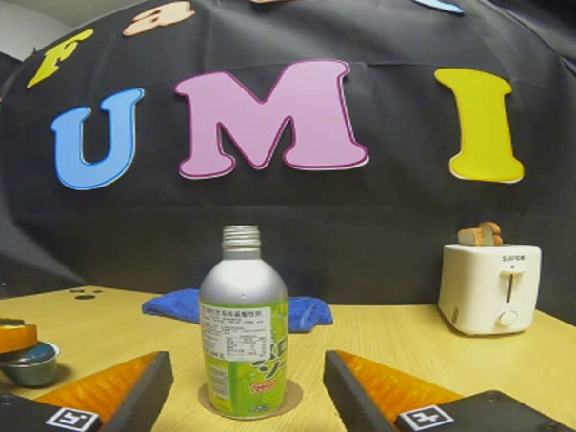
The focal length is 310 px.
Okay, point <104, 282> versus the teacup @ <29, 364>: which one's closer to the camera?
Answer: the teacup @ <29, 364>
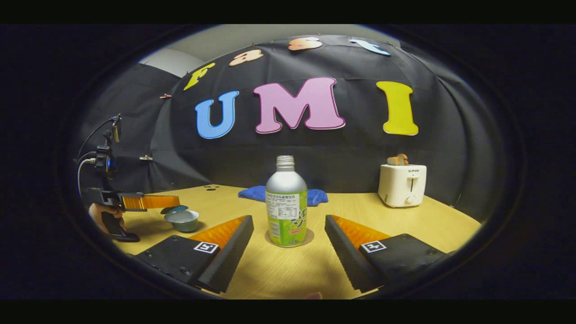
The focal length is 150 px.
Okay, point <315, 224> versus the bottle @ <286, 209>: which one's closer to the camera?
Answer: the bottle @ <286, 209>
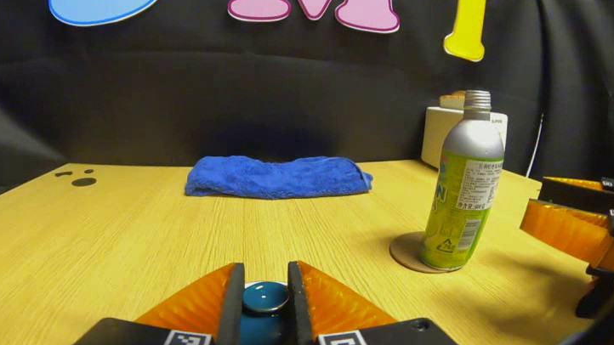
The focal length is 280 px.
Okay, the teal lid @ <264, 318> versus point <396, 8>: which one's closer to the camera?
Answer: the teal lid @ <264, 318>
